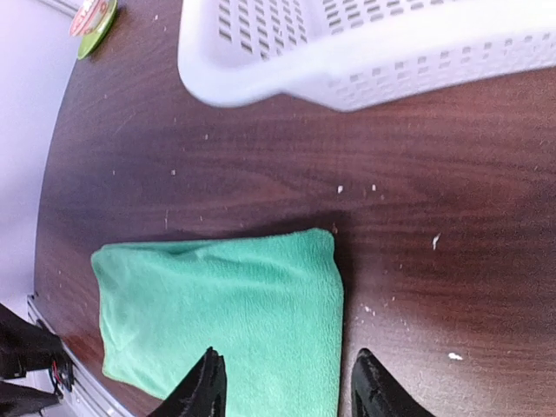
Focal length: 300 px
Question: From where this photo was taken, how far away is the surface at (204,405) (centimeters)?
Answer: 6.6 centimeters.

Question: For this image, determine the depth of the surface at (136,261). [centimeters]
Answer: 24.2 centimeters.

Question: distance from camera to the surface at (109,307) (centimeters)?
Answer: 26.2 centimeters.

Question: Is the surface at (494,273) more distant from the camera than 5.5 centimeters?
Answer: Yes.

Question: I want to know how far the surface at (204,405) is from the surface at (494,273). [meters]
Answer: 0.154 meters.

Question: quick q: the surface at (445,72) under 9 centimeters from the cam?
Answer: No.

